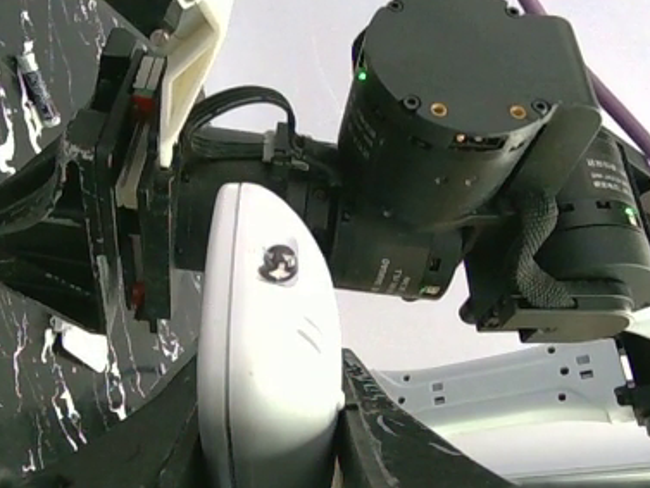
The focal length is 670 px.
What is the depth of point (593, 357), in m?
0.460
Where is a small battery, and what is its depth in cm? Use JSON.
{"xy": [28, 64], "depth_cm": 37.5}
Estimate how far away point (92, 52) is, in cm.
47.9
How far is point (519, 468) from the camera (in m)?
0.837
